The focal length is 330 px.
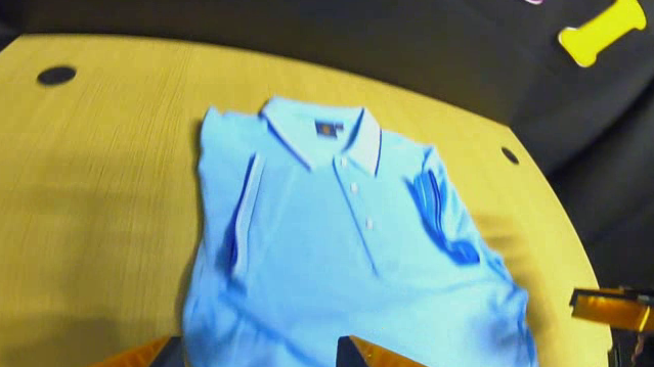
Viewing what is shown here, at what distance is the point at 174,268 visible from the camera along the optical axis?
21.7cm

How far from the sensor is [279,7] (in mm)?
380

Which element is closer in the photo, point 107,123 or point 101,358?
point 101,358

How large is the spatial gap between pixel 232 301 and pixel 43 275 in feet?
0.486

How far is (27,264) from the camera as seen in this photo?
0.525ft

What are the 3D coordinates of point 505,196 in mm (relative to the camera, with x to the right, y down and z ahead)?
(313, 22, 511)

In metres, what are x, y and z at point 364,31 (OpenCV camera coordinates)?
(0.066, -0.258, 0.442)

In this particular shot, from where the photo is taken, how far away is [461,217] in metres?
0.388

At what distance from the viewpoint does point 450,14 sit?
0.413 metres

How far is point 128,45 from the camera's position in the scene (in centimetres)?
38.3

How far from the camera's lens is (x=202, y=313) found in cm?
19.8

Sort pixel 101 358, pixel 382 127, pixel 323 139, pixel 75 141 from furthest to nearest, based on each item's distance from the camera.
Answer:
pixel 382 127, pixel 323 139, pixel 75 141, pixel 101 358

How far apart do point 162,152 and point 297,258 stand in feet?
0.570

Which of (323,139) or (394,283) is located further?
(323,139)

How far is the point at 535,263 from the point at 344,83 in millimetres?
452

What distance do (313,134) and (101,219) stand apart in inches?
10.19

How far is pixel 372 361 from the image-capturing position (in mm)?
113
